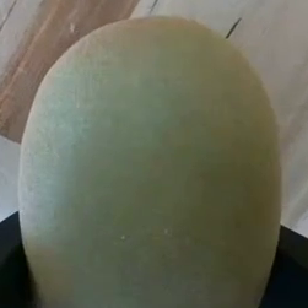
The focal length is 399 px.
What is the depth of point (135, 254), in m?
0.067
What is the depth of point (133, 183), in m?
0.066
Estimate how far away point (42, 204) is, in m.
0.071
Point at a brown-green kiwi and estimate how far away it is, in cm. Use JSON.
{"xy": [150, 189], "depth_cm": 6.6}
